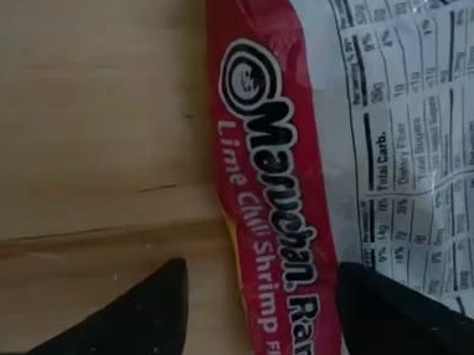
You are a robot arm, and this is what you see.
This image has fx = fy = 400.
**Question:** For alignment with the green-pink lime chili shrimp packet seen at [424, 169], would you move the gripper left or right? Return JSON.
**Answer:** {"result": "right"}

